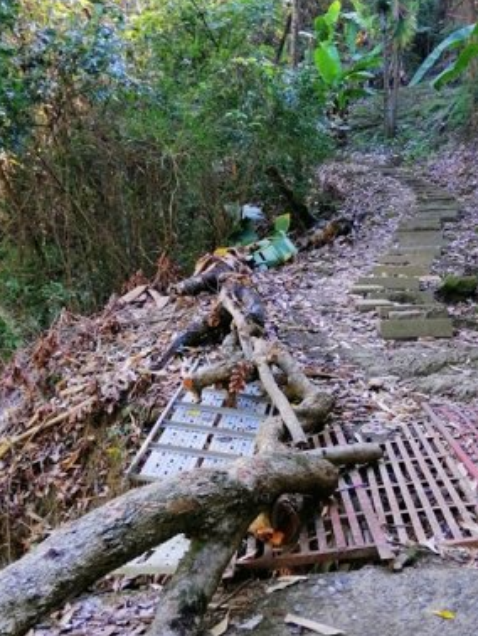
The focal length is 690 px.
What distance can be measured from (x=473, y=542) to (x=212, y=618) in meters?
1.10

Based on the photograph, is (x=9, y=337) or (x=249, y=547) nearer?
(x=249, y=547)

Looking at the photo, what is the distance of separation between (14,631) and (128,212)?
5.99 meters

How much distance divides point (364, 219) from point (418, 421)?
6.27 meters

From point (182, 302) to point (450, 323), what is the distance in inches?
88.5

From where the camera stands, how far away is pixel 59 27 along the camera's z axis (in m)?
6.71

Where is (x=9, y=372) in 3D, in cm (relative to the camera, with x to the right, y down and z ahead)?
(-177, 43, 543)

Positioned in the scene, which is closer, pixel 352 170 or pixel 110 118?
pixel 110 118

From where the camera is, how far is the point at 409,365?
185 inches

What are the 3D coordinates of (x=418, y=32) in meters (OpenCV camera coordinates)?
(5.12, -8.12, 19.57)

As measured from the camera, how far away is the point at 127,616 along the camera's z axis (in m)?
2.58

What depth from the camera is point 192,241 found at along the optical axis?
8.24 m

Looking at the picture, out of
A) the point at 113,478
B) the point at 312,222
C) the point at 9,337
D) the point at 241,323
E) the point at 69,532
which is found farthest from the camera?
the point at 312,222

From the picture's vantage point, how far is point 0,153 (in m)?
6.92

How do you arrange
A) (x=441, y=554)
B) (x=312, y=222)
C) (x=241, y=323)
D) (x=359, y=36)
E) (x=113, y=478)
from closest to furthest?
(x=441, y=554), (x=113, y=478), (x=241, y=323), (x=312, y=222), (x=359, y=36)

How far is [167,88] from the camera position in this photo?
8.13 metres

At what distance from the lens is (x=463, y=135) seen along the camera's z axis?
13349mm

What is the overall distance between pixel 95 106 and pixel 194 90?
1.52m

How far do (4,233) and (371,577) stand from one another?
6.07m

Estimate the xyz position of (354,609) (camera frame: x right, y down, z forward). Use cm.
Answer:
(42, 106, 242)

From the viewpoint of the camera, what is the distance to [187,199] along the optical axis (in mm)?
8113

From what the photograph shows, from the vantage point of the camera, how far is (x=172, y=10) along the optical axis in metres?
8.59

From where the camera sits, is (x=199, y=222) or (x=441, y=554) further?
(x=199, y=222)
